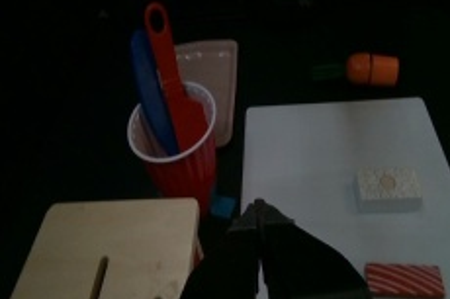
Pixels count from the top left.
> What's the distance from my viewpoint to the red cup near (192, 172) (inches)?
13.2 in
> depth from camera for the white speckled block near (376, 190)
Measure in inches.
14.3 in
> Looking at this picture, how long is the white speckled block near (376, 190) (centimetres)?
7.2 cm
